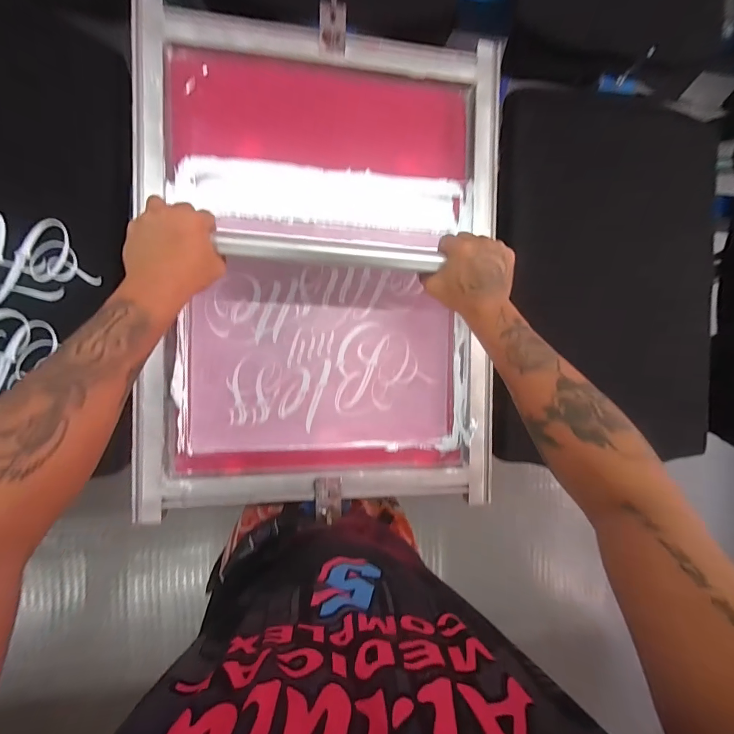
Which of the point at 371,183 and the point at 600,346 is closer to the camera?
the point at 371,183

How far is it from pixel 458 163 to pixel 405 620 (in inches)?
24.62

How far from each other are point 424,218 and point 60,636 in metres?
1.79

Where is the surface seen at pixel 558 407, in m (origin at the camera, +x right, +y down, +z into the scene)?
(0.190, 0.039, 0.353)

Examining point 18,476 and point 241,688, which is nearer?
point 241,688

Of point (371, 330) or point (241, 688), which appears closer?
point (241, 688)

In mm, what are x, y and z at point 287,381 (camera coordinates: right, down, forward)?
(-124, 22, 558)

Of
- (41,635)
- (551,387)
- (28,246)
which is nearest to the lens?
(551,387)

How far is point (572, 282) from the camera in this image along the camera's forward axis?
0.78 meters

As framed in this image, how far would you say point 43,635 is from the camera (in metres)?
1.25

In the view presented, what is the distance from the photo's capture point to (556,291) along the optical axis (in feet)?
2.65

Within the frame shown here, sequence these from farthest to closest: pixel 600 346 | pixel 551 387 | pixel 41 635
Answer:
pixel 41 635, pixel 600 346, pixel 551 387

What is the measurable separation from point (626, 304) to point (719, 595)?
591 mm

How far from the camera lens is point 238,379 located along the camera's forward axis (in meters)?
0.55

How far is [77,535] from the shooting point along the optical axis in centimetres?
132.7

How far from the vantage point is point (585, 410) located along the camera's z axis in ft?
1.12

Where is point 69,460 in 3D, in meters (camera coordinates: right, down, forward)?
(-0.232, 0.072, 0.284)

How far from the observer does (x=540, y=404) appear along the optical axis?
366 millimetres

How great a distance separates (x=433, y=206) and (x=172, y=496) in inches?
23.27

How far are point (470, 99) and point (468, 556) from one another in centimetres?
174.5

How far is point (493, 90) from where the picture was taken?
551 millimetres

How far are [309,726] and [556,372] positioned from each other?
34.4 cm

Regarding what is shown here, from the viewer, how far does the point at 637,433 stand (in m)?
0.33
